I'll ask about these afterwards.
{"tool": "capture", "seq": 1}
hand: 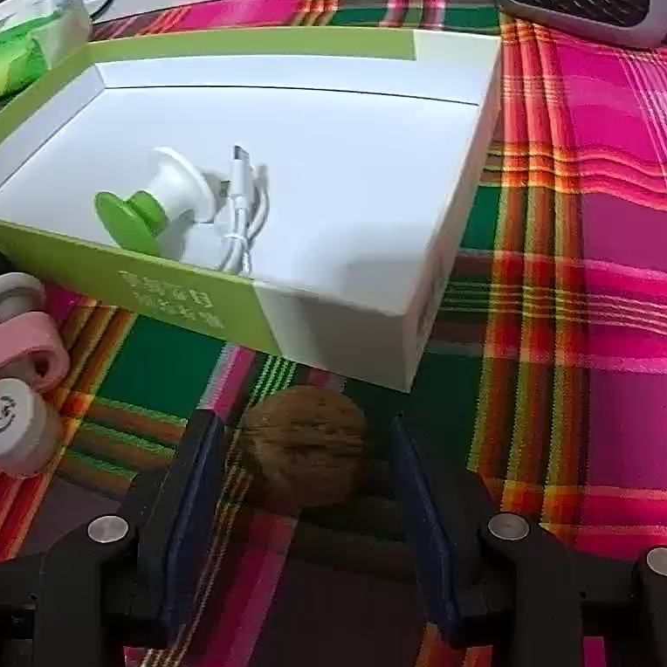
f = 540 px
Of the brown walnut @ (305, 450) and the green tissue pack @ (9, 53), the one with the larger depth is the green tissue pack.
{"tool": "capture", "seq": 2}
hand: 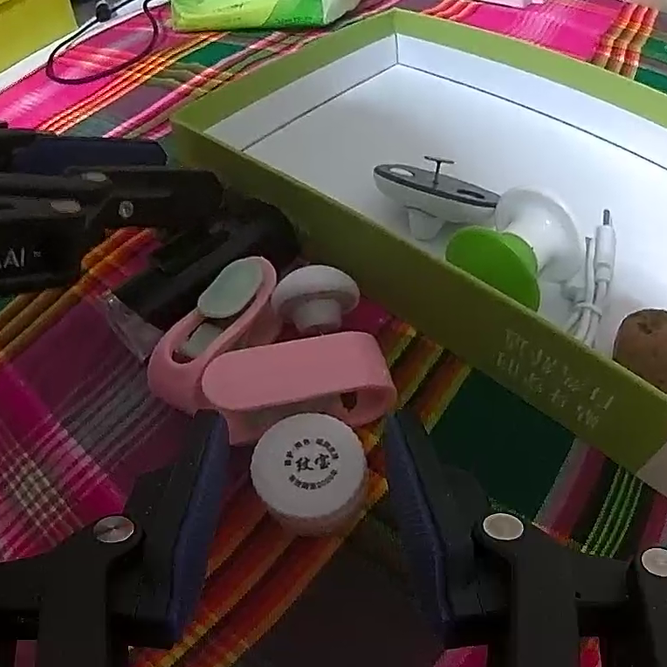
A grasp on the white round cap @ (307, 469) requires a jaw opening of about 3 cm.
